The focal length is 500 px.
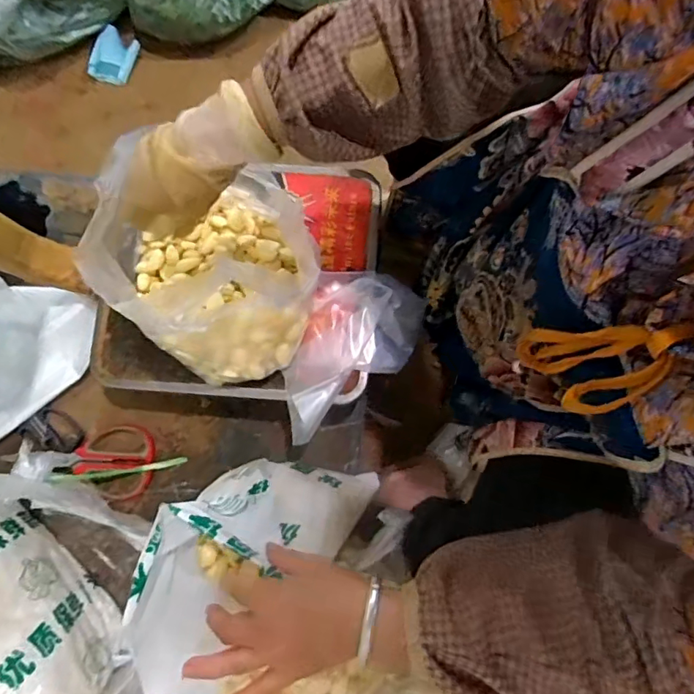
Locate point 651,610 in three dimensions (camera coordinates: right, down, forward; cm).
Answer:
(18.4, 16.0, 30.4)

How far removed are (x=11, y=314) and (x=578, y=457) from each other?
729 mm

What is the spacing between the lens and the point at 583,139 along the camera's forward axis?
0.284 meters

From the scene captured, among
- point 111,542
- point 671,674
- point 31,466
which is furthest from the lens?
point 111,542

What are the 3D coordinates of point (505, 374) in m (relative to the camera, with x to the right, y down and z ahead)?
(0.168, 0.029, 0.532)

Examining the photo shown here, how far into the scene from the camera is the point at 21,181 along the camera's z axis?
73.0cm

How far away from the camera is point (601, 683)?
308mm

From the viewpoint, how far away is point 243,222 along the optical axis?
1.936 ft

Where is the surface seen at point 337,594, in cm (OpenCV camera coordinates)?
(-0.6, 17.1, 34.6)

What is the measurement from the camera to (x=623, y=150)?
25.9 centimetres

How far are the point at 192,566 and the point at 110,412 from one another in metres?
0.254

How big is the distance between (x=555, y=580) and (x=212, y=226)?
487 millimetres

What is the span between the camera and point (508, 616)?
32.2cm

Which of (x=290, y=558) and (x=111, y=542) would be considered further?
(x=111, y=542)

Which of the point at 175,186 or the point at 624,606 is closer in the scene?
the point at 624,606

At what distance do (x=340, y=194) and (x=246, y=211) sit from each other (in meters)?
0.120

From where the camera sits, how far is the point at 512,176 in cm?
49.4

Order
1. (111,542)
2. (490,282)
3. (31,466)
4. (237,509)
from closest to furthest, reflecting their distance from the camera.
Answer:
(237,509), (490,282), (31,466), (111,542)

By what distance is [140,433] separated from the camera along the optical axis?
67.7cm

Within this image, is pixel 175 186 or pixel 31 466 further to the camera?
pixel 31 466

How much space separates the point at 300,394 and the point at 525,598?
0.318 m

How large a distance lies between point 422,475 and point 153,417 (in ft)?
1.272

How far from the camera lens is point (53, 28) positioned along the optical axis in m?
0.897
